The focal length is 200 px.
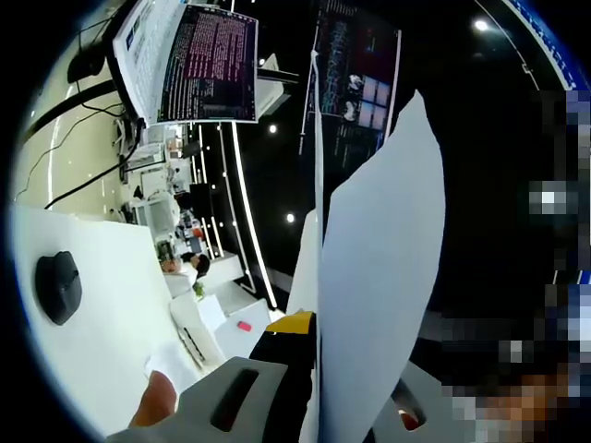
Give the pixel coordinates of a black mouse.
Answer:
(58, 287)

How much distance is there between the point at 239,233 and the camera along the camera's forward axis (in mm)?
5129

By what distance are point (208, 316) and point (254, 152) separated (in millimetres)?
3497

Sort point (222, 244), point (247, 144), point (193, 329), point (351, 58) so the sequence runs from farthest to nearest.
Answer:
point (222, 244) → point (247, 144) → point (193, 329) → point (351, 58)

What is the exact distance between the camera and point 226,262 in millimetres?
5464

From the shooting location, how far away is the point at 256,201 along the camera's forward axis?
13.495ft

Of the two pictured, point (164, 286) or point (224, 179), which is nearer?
point (164, 286)

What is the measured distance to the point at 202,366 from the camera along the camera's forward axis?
25.58 inches

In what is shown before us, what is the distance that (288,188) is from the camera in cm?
328.3

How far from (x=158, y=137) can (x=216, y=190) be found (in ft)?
12.781

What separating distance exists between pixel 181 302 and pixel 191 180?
6.455 m

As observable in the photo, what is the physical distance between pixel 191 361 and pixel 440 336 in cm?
270.0

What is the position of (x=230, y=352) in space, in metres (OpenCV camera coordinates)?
(-0.608, 0.958, 1.111)

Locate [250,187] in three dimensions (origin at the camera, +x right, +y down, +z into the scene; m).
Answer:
(-1.381, -0.783, 4.156)

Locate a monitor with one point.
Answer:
[189, 60]

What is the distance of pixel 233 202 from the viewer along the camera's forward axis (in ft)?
16.630

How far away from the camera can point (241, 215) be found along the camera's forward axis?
484.5 cm

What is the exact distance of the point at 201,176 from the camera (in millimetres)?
5894

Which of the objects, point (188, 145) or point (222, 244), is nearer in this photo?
point (188, 145)
